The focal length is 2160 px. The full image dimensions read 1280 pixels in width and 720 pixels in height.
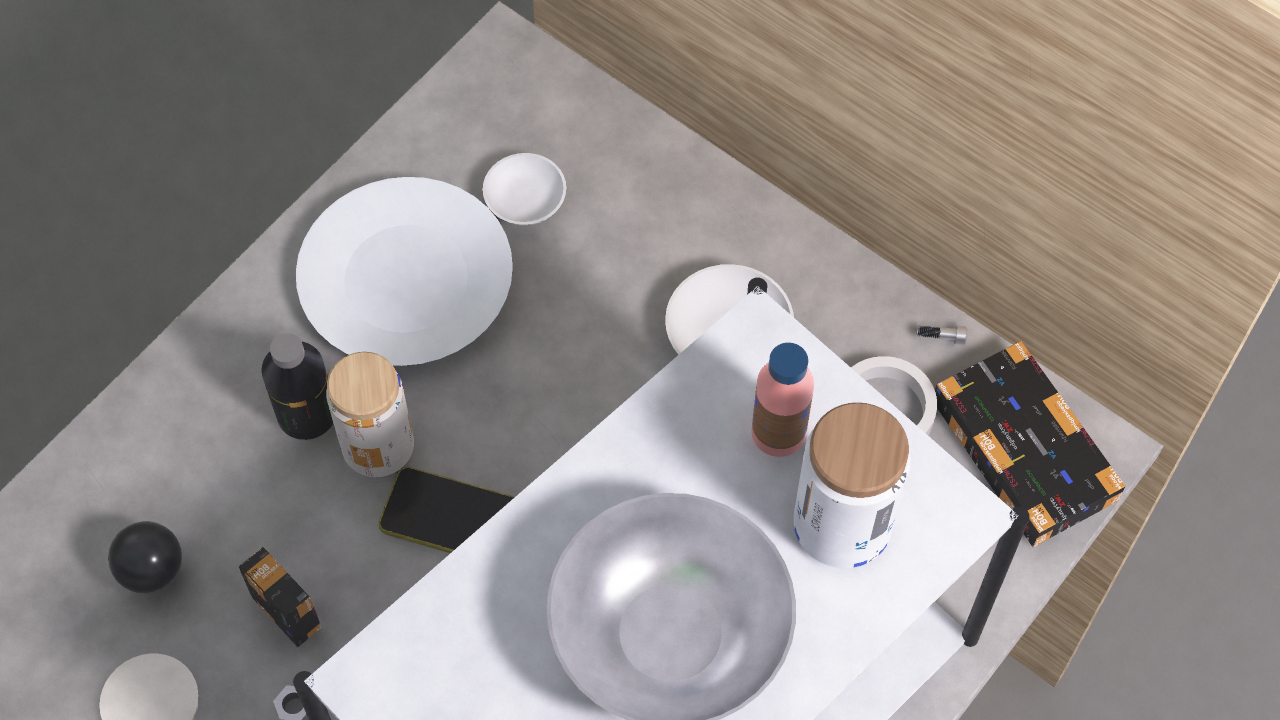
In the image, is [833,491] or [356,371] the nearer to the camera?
[833,491]

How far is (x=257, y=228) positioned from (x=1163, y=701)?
1456mm

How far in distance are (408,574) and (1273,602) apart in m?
1.416

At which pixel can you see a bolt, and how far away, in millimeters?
(944, 333), 2126 millimeters

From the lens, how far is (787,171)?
232.2cm

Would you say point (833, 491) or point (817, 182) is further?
point (817, 182)

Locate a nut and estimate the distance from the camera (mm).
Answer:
(282, 702), 1952 mm

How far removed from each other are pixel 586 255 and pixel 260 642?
507mm

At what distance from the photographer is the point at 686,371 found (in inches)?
70.77

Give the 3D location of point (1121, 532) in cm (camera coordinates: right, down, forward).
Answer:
(54.1, 19.4, 242.5)

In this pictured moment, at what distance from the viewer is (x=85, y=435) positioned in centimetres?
208.9

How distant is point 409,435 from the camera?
204.4 centimetres

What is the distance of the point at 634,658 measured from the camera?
167.9 cm

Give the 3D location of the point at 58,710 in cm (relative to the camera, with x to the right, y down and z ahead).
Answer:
(-52.9, 31.9, 196.4)

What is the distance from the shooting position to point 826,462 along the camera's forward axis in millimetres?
1594

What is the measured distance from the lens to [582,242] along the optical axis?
2.188 metres

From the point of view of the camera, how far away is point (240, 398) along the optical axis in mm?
2108

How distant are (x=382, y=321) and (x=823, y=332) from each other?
43.7 cm

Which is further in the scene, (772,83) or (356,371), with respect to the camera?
(772,83)
